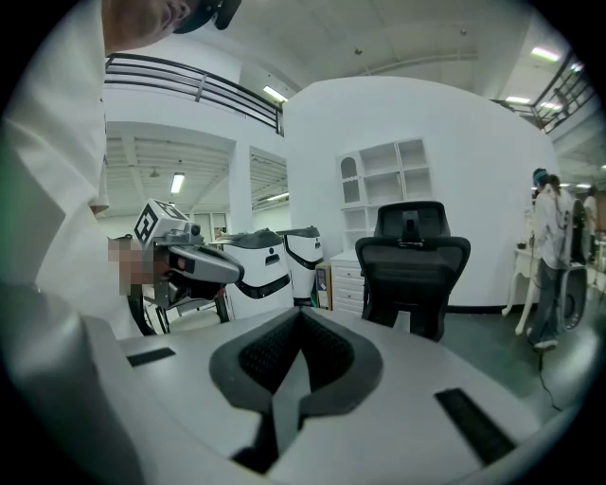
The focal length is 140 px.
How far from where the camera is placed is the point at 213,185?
3.168 m

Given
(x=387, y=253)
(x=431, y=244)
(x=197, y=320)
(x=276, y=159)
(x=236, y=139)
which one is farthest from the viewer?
(x=276, y=159)

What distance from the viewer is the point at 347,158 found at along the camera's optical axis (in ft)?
4.520

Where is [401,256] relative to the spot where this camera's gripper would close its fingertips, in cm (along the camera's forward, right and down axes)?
(41.3, 41.3, 1.9)

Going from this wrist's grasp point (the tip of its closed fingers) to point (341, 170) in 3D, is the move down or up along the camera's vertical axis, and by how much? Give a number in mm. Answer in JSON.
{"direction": "up", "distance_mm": 801}

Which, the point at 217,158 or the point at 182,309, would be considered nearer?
the point at 182,309

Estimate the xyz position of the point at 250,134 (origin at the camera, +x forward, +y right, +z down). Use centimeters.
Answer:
(164.3, -72.4, -142.2)

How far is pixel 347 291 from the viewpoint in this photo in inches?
47.49

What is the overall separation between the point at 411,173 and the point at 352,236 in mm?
874

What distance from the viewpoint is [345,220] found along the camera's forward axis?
1.510 meters

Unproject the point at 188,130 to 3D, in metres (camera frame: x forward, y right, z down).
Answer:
(1.037, -1.200, -1.140)

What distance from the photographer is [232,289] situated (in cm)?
93.6

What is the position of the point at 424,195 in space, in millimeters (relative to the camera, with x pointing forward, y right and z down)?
(1097, 1161, -413)

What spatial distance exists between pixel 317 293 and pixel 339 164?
1389 mm

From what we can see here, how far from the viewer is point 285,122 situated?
2117 millimetres

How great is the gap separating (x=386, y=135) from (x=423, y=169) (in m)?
0.531

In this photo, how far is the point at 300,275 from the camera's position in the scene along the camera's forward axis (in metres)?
1.496

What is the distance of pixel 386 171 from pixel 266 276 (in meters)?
1.405

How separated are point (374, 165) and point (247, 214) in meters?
1.555

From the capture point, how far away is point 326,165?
1725 millimetres

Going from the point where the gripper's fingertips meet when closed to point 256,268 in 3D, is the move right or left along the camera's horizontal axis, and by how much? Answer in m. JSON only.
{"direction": "left", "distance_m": 0.321}

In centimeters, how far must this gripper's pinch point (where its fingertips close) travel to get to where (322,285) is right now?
131.6

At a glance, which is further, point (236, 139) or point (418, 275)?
point (236, 139)

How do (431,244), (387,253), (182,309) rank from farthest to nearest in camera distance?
(182,309), (387,253), (431,244)

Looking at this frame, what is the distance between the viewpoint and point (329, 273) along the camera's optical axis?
4.308 feet

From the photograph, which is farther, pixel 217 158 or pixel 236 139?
pixel 217 158

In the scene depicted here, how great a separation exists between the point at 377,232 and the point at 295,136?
7.105ft
